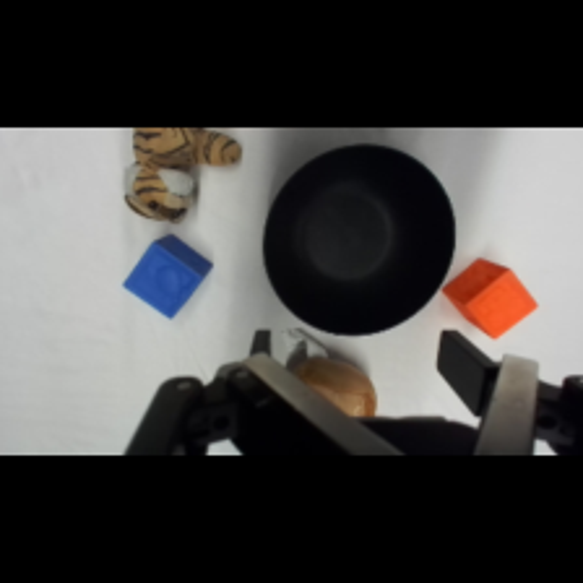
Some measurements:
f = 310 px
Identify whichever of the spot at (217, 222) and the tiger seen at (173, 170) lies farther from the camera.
spot at (217, 222)
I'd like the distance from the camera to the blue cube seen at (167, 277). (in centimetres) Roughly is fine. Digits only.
29
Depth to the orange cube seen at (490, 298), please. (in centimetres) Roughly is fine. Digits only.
32
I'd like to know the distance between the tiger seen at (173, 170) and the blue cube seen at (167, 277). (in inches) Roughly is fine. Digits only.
4
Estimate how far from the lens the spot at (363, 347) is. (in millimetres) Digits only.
381
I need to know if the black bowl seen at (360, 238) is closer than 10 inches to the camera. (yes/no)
no
